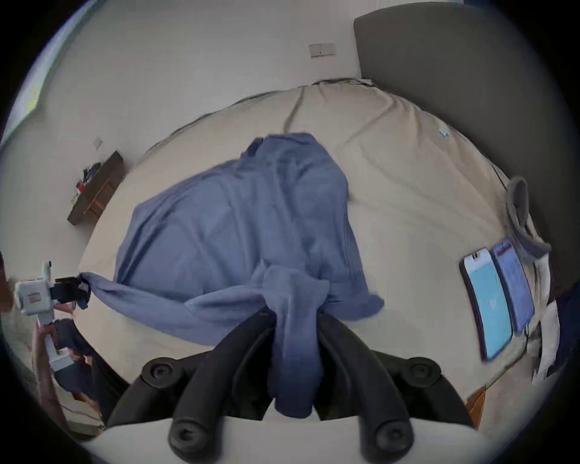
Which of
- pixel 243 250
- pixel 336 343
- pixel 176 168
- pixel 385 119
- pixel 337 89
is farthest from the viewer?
pixel 337 89

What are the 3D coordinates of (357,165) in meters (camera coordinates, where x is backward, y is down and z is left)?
(-0.318, -0.136, -0.137)

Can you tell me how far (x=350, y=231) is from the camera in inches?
9.46

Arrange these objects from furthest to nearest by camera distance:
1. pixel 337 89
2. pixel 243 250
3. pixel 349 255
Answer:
pixel 337 89, pixel 243 250, pixel 349 255

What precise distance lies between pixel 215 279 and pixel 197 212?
0.177 metres

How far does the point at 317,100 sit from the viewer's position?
0.624 m

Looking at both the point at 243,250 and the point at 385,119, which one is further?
the point at 385,119

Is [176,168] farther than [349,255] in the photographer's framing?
Yes

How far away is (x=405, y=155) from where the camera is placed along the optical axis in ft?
1.007

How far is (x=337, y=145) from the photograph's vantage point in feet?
1.221

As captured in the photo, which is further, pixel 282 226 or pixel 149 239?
pixel 149 239

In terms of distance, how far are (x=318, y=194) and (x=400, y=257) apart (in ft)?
0.538

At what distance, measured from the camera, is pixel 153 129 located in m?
0.987

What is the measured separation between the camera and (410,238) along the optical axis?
0.700 ft

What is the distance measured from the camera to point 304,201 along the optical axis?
283 millimetres

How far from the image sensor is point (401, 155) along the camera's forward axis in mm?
310

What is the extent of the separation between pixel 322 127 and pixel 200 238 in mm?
445

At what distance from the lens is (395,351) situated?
145 mm

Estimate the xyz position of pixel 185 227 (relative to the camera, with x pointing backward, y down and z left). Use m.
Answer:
(-0.328, -0.012, 0.226)

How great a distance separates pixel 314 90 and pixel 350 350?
1117 millimetres

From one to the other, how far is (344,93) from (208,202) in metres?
0.833

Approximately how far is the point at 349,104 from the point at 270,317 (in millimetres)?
749

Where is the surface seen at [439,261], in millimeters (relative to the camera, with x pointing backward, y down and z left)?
(-183, 42, -214)
